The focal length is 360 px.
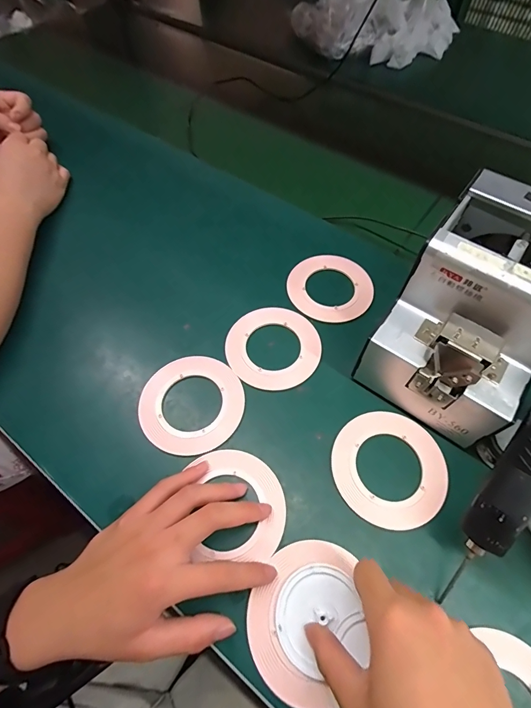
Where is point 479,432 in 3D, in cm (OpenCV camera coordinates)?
(18.3, 6.7, 30.5)

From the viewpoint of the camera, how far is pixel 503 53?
3.349ft

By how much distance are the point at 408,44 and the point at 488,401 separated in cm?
81.0

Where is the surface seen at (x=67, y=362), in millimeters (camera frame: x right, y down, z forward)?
(-213, 8, 392)

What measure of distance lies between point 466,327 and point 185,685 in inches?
20.16

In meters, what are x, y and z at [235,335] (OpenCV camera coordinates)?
(-0.033, -0.020, 0.398)

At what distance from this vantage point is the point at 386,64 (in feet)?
2.421

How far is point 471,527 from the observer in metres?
0.268

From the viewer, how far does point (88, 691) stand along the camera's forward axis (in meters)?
0.377

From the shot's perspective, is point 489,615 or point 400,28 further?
point 400,28

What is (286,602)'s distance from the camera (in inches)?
10.92

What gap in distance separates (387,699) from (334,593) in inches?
3.39

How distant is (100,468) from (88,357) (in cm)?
13.0

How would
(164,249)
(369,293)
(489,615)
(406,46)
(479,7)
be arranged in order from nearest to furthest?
(489,615) < (369,293) < (164,249) < (406,46) < (479,7)

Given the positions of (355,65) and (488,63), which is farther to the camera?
(488,63)

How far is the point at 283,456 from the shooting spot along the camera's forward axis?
0.341 m

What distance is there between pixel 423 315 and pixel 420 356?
0.138ft

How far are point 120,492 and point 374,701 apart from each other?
0.761 feet

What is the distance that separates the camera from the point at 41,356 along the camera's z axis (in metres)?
0.393

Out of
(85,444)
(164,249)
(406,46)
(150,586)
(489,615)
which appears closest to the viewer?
(150,586)

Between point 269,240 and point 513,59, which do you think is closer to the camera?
point 269,240

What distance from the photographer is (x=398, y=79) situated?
2.561 ft

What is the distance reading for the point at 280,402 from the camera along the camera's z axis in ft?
1.196
